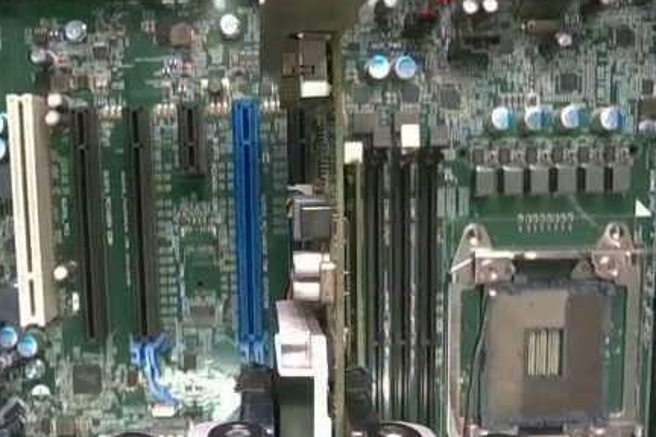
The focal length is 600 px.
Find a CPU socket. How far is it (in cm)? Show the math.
Pixel: (542, 351)
Opposite edges: (447, 338), (640, 338)
Apparent size = 640 − 447 = 193 px
Actual size ≈ 7.7 cm
Distance = focal length × actual size ÷ apparent size = 600 × 7.7 ÷ 193 = 23.9 cm
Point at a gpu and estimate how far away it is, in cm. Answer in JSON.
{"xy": [299, 419], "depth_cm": 12.7}
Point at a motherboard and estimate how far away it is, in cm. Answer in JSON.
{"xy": [187, 228], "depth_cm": 23.3}
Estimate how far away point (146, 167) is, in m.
0.23
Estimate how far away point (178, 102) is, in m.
0.23
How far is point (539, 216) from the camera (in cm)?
23.2
